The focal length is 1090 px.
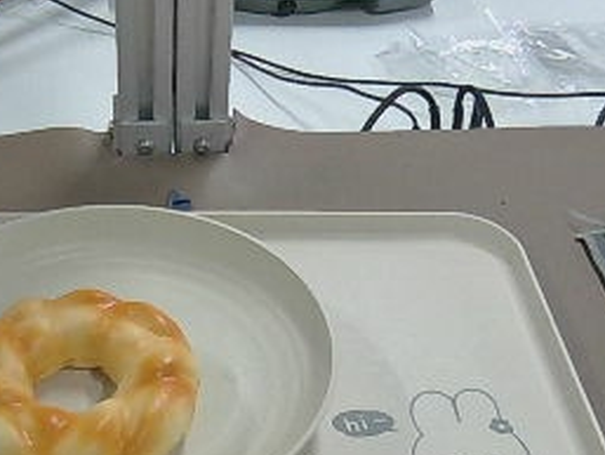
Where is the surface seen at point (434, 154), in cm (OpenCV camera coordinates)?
(8.0, -4.4, 67.2)

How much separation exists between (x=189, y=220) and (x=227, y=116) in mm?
103

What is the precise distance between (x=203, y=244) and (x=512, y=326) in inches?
6.33

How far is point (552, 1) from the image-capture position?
42.86 inches

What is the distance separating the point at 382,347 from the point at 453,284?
0.07 meters

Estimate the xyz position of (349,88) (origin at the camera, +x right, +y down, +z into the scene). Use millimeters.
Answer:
(39, -115, 929)

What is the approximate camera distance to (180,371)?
46.3 cm

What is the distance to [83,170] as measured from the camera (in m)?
0.63

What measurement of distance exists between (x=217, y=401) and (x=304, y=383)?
0.04 m

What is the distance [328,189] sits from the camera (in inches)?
24.94

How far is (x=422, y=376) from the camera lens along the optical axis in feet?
1.70

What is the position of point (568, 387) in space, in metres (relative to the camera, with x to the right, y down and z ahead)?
(0.125, 0.075, 0.511)

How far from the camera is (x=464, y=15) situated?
105.0cm

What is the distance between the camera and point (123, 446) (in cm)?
43.1

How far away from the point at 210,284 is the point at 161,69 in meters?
0.13

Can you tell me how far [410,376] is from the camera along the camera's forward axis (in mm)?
517

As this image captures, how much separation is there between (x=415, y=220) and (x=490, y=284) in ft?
0.19

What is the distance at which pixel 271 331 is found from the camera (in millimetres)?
518
